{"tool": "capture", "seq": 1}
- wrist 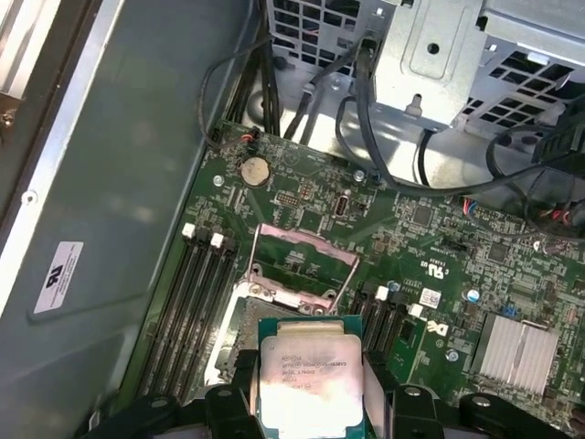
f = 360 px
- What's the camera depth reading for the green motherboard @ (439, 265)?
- 10.0 inches
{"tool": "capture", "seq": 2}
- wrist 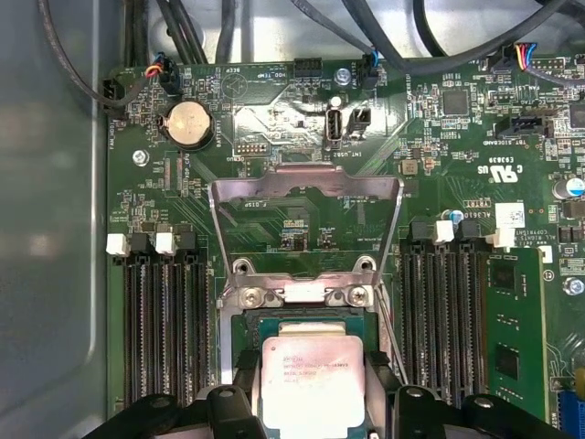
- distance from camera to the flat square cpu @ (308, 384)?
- 5.9 inches
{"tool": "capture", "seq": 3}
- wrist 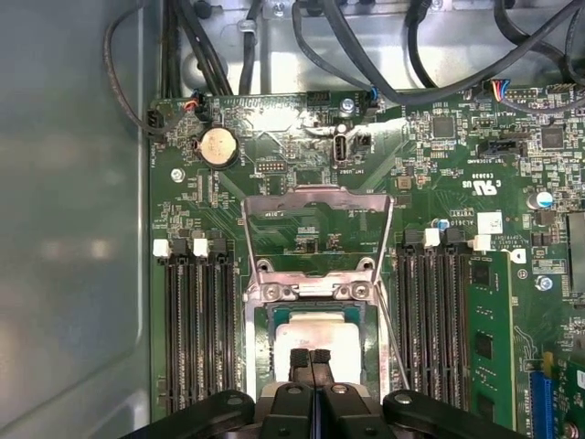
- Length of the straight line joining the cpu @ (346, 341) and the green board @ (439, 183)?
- 3.8 inches
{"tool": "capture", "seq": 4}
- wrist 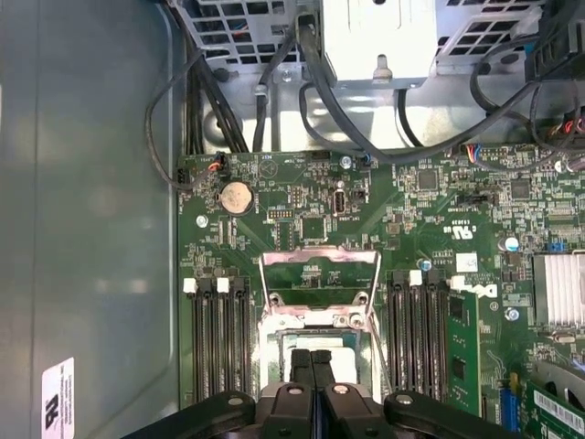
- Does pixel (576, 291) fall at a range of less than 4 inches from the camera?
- No
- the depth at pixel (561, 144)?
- 8.6 inches
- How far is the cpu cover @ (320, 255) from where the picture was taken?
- 9.1 inches
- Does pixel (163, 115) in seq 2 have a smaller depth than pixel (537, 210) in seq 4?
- Yes
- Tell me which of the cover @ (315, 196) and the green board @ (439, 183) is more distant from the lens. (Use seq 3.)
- The green board
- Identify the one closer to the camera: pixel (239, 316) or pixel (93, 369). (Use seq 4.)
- Pixel (93, 369)
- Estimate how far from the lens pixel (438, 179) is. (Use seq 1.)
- 10.6 inches
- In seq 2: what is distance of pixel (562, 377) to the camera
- 6.3 inches
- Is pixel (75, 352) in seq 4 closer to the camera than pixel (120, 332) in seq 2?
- Yes
